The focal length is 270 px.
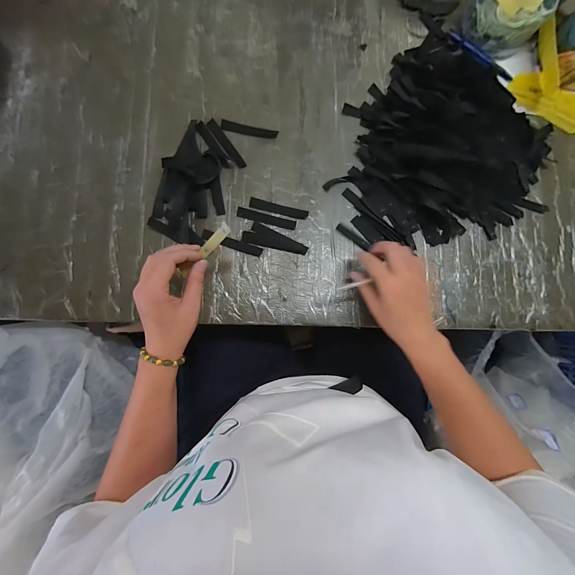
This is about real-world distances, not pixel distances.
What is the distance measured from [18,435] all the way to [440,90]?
780 millimetres

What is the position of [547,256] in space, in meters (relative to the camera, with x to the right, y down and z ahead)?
(0.419, -0.050, 0.438)

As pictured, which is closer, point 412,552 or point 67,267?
point 412,552

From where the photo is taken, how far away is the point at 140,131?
0.418 meters

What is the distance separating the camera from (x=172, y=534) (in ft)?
0.545

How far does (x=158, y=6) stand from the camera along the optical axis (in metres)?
0.443

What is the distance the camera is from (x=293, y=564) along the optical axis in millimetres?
155

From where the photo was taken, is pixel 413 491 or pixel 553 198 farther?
pixel 553 198

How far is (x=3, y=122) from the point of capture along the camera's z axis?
0.398 m

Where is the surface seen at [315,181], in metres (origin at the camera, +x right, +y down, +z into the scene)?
(0.044, -0.169, 0.433)

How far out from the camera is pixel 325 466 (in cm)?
20.2

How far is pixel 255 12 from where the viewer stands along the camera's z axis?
0.456 meters

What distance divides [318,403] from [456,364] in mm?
174

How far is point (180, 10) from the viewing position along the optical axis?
0.445 m

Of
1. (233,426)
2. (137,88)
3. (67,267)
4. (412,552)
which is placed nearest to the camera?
(412,552)

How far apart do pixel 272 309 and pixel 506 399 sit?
58.6 cm

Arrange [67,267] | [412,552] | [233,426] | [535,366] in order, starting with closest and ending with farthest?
[412,552] < [233,426] < [67,267] < [535,366]

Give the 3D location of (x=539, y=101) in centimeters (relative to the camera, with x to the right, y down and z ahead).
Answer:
(43.5, -32.1, 46.9)

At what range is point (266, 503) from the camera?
17.8cm

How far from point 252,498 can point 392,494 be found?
9.4cm

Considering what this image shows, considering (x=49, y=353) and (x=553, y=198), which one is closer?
(x=49, y=353)

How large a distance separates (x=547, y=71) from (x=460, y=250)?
340 millimetres

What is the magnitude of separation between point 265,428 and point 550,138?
63.6cm
